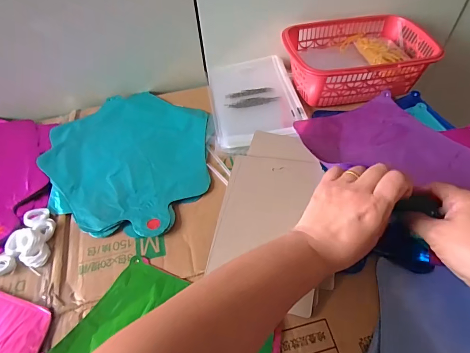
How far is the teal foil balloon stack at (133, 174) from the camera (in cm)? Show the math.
Endpoints: (36, 164), (206, 164)
Actual span ≈ 24.0 cm
Span in pixels = 206 - 36 = 170 px
Focal length ≈ 330 px
Distance = focal length · actual span / span in pixels = 330 · 24.0 / 170 = 46.6 cm
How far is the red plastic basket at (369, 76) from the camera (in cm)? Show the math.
Endpoints: (291, 70), (442, 48)
Actual span ≈ 24.0 cm
Span in pixels = √((442 - 291)² + (70 - 48)²) = 153 px
Distance = focal length · actual span / span in pixels = 330 · 24.0 / 153 = 51.8 cm
